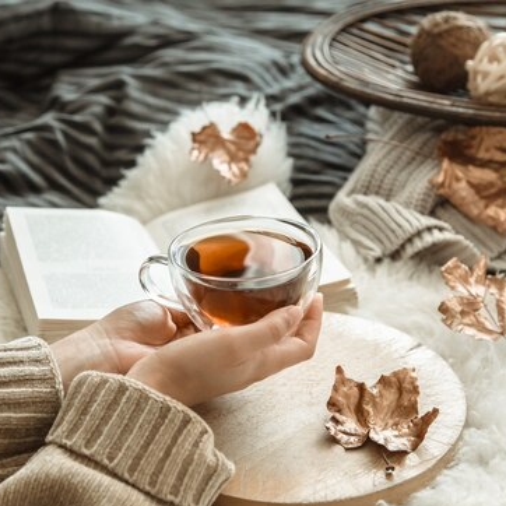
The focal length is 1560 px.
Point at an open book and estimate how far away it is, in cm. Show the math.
Pixel: (113, 252)
Edges: (4, 269), (326, 249)
Apparent size = sqrt((326 - 4)^2 + (269 - 249)^2) = 323 px
Physical size: about 26.0 cm
Distance from the camera = focal length * physical size / apparent size = 1560 * 26.0 / 323 = 125.6 cm
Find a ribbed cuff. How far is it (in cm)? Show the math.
Pixel: (141, 439)
Edges: (66, 396), (222, 484)
Apparent size = sqrt((222 - 66)^2 + (484 - 396)^2) = 179 px
Physical size: about 11.5 cm
Distance from the camera = focal length * physical size / apparent size = 1560 * 11.5 / 179 = 100.2 cm
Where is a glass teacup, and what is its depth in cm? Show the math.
Pixel: (238, 270)
Edges: (141, 285), (320, 256)
Apparent size = sqrt((320 - 141)^2 + (285 - 256)^2) = 181 px
Physical size: about 12.4 cm
Distance from the camera = focal length * physical size / apparent size = 1560 * 12.4 / 181 = 106.9 cm
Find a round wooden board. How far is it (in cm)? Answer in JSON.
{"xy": [304, 442], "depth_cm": 105.2}
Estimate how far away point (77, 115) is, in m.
1.528
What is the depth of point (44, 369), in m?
1.047
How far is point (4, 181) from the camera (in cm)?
145.3
